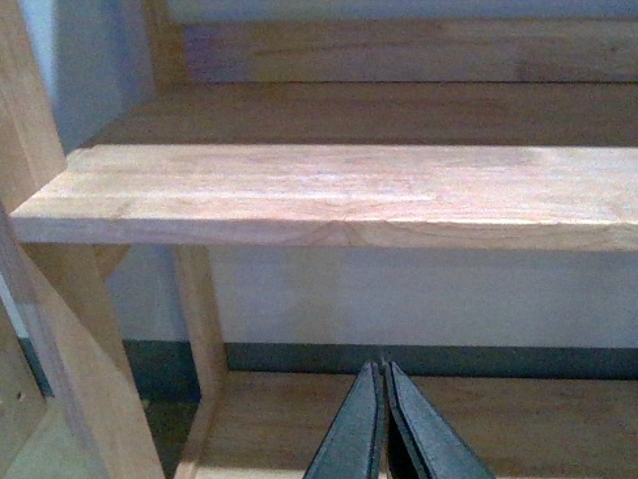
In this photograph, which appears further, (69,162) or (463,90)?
(463,90)

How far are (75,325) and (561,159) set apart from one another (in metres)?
0.33

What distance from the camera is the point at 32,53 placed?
0.30m

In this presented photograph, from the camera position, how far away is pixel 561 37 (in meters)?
0.48

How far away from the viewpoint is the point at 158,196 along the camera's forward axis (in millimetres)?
295

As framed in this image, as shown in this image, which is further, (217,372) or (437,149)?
(217,372)

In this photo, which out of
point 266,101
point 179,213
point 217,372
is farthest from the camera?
point 217,372

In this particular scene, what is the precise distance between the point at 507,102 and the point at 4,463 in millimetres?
745

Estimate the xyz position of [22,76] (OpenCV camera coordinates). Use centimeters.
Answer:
(-16.1, -8.9, 29.1)

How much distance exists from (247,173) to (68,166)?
0.386ft

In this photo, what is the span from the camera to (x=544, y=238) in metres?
0.26

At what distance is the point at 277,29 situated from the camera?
0.50m

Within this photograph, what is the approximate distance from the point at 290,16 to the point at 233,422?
48.8 centimetres

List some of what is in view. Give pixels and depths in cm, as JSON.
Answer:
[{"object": "bare wooden shelf board", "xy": [400, 193], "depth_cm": 29.2}]

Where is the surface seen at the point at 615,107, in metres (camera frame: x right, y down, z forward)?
(0.244, -0.108, 0.423)

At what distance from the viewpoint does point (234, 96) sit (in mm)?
479

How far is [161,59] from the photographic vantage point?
0.50 meters

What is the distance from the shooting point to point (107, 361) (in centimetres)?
38.1
